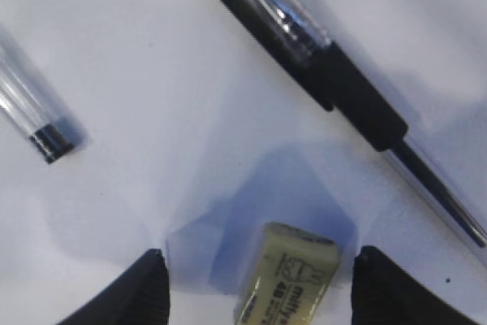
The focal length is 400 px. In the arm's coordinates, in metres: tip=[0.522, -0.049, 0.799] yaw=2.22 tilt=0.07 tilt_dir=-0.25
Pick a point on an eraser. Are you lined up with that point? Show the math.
Eraser: pixel (287, 283)
Spot straight below the gripper: (257, 258)
Gap right in the picture: about 0.009 m
Gap up in the picture: about -0.002 m
Picture right, in the arm's axes = (cos(yaw), sin(yaw)) = (cos(2.22), sin(2.22)) = (-0.605, 0.797)
Picture up, in the arm's axes = (-sin(yaw), cos(yaw)) = (-0.797, -0.605)
Move = gap right * picture right + gap up * picture up = 0.009 * (-0.605, 0.797) + (-0.002) * (-0.797, -0.605) = (-0.004, 0.008) m
Goal = tip + move = (0.522, -0.049) + (-0.004, 0.008) = (0.518, -0.041) m
Distance to move = sqrt((-0.004)^2 + 0.008^2) = 0.009 m
Lined up (within 0.02 m)? 0.009 < 0.02, so yes
